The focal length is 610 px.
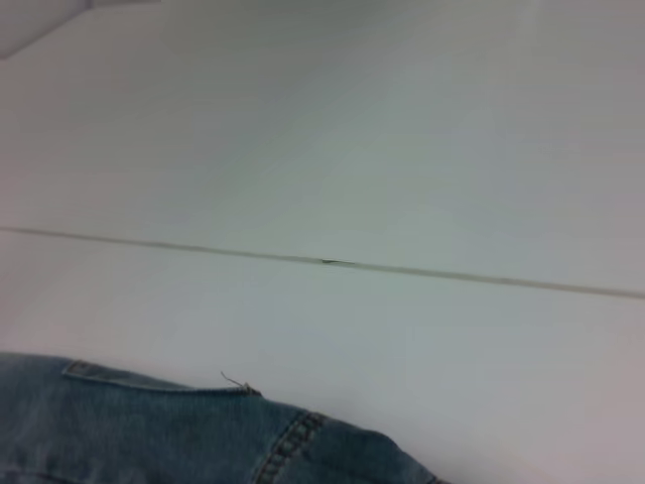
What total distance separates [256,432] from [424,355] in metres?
0.113

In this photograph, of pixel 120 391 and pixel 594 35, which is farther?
pixel 594 35

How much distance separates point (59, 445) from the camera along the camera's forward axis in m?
0.314

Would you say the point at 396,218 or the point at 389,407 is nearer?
the point at 389,407

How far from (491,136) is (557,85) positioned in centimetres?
9.8

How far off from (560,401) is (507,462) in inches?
1.69

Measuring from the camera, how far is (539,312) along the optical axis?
1.129ft

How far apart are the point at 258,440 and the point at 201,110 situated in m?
0.470

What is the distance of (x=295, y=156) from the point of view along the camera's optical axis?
53.7cm

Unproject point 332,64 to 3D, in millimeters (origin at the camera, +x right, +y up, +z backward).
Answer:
(4, 201, -684)

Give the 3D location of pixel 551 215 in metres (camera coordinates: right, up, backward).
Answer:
(0.148, 0.019, -0.407)

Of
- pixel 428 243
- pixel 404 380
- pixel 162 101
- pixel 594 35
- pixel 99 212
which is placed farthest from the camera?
pixel 162 101

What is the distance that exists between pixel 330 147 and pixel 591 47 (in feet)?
0.893

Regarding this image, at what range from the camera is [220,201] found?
50.5 cm

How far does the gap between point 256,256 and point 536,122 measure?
0.255m

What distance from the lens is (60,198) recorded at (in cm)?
56.5

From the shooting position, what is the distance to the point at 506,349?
32.9 cm

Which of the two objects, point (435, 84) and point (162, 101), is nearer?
point (435, 84)

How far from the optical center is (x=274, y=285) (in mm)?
408

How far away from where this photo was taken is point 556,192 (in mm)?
425

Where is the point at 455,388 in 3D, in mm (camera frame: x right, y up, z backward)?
(65, -75, -316)

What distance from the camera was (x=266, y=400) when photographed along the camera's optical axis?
27.6 centimetres

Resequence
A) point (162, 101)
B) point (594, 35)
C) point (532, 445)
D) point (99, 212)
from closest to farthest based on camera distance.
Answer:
point (532, 445) → point (99, 212) → point (594, 35) → point (162, 101)
